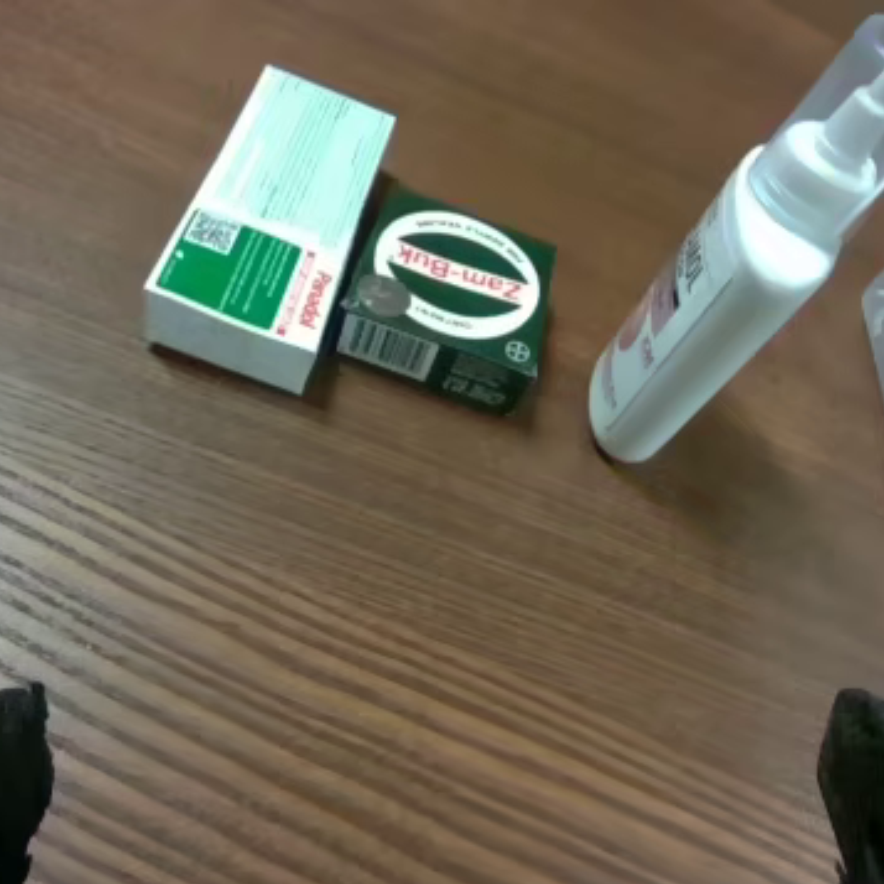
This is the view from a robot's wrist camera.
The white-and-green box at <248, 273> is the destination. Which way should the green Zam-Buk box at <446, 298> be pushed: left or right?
left
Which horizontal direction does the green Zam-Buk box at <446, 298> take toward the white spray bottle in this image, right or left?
right
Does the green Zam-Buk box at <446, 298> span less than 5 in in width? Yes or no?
yes
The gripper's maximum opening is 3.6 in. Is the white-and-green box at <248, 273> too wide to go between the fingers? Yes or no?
no
